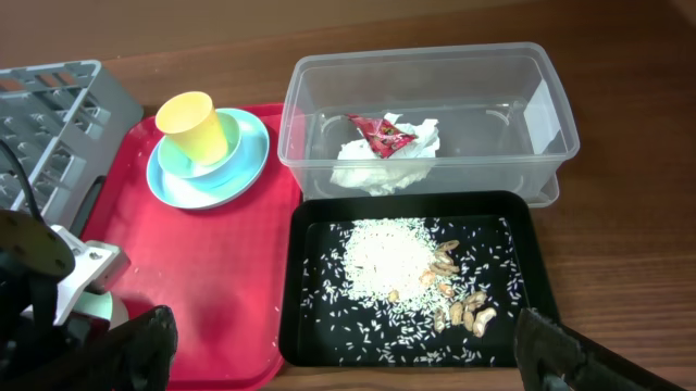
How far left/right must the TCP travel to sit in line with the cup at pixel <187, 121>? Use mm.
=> 208 mm left
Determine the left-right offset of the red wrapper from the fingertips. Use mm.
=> 50 mm right
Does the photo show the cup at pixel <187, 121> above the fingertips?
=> yes
